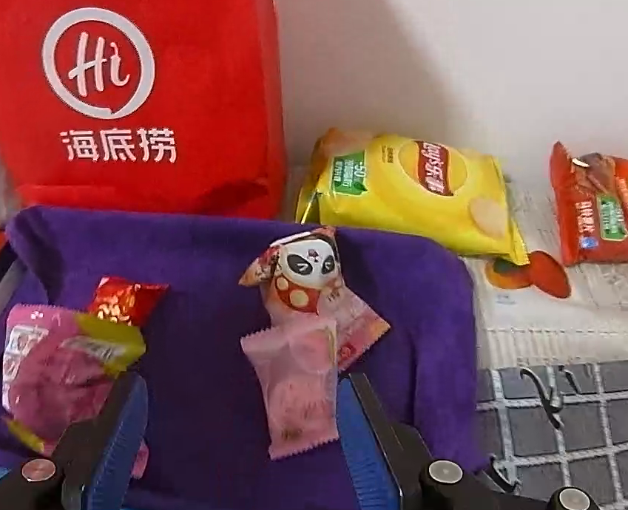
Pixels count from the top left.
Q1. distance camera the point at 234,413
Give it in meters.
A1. 0.254

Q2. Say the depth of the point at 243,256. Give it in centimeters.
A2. 32.9

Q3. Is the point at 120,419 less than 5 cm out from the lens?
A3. No.

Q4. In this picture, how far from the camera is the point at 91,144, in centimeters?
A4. 30.3

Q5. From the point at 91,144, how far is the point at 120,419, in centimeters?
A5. 27.3

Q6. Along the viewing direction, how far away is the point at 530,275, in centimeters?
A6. 35.4

